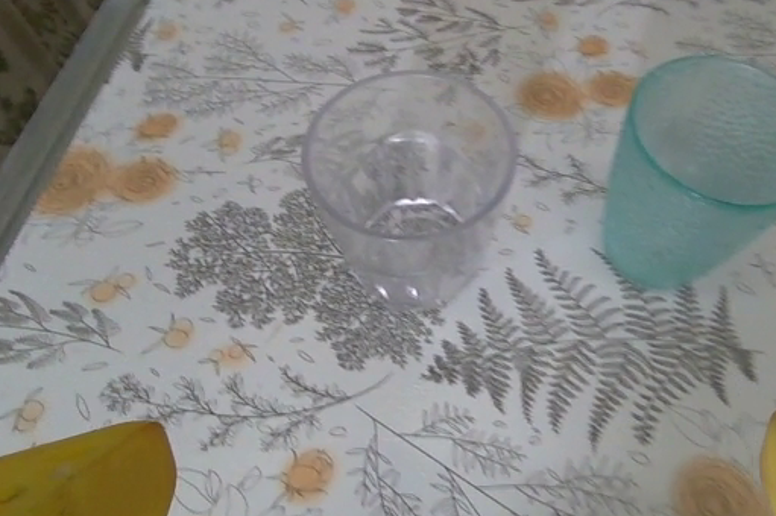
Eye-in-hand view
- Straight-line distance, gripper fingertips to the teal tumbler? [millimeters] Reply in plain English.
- The gap between the jaw tips and the teal tumbler is about 229 millimetres.
